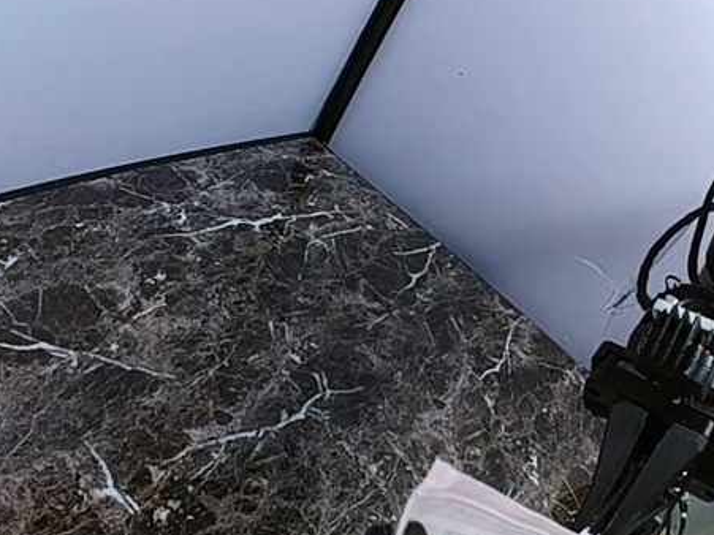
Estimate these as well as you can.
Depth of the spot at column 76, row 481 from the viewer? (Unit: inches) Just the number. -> 13.7
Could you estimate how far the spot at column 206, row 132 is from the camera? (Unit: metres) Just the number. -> 0.756
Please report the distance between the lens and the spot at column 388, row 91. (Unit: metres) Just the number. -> 0.916
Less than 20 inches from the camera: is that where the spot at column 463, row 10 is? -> no
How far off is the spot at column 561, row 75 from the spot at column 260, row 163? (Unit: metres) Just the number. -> 0.472
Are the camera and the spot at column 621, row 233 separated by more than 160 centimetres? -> no
